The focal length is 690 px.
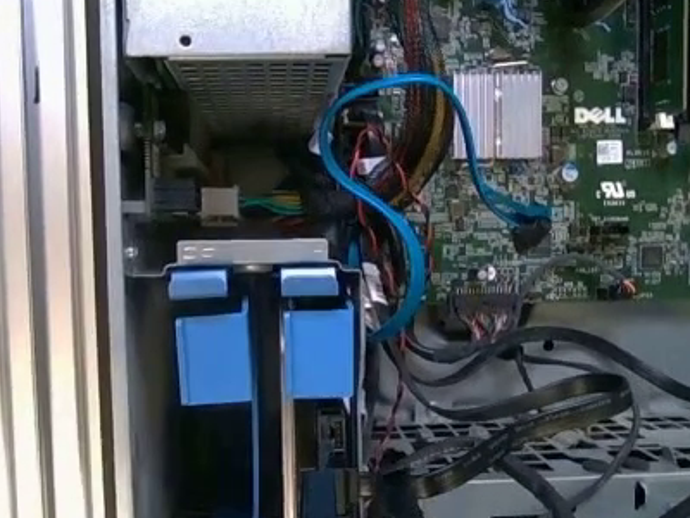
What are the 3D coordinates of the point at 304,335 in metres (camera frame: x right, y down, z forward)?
(-0.012, 0.023, 0.200)

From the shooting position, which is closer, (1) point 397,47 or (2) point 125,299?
(2) point 125,299

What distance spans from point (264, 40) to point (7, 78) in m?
0.21

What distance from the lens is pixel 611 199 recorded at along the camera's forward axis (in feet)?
1.16

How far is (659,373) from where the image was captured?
36.0 centimetres

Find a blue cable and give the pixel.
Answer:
(406, 240)

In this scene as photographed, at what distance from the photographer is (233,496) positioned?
29.1 centimetres

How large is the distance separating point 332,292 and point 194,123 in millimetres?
93

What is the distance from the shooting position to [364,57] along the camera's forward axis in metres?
0.32

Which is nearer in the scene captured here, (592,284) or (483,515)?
(483,515)

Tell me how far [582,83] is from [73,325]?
28.4cm

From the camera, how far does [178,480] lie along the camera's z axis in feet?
0.92

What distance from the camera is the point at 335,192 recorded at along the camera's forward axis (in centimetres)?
28.4

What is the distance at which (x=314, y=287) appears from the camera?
19.7cm

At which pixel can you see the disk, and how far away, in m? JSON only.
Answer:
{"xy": [319, 351], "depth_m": 0.200}

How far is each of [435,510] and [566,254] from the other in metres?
0.15

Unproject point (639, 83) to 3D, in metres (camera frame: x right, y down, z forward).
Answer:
(0.146, -0.087, 0.354)

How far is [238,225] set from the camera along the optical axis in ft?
0.88

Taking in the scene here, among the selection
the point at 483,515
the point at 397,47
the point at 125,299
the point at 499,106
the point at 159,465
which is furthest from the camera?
the point at 499,106
